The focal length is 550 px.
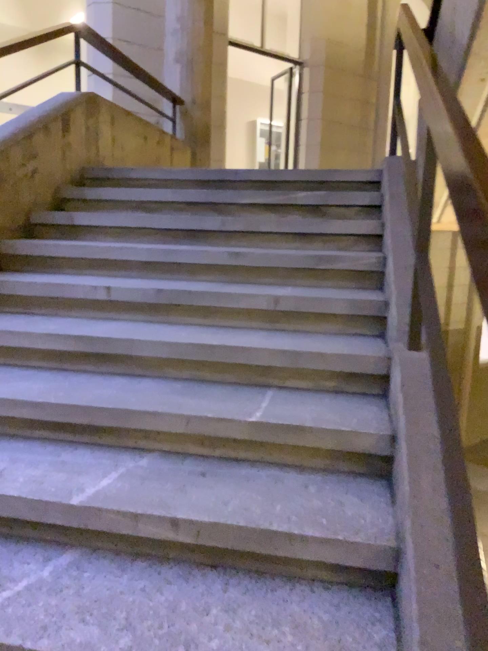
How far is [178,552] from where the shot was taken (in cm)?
145

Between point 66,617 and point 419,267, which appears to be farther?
point 419,267

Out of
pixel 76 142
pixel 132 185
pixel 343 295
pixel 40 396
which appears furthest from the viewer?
pixel 76 142

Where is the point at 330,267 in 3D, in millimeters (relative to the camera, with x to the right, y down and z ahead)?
(407, -239, 2541)

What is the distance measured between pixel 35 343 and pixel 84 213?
1119mm

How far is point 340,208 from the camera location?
9.58ft

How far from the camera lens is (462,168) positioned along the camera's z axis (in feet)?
3.35

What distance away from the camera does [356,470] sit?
1629 millimetres

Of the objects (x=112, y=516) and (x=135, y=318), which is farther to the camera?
(x=135, y=318)

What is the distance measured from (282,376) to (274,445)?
0.36m

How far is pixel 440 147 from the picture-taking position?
3.87 feet

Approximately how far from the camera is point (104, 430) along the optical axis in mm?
1833

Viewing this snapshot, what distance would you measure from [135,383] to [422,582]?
3.73 feet

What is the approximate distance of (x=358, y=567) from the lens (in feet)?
4.46

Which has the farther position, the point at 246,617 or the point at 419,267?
the point at 419,267

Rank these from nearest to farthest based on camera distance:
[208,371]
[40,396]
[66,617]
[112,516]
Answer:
[66,617] < [112,516] < [40,396] < [208,371]

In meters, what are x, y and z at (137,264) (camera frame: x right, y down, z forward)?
(-0.53, -0.27, 2.72)

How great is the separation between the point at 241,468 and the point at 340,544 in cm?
42

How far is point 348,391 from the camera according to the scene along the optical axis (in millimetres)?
1902

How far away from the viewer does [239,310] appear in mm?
2336

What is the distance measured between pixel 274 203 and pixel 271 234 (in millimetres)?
272

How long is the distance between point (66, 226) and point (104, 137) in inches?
53.5

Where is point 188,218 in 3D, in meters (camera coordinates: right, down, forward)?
(-0.29, -0.53, 2.91)
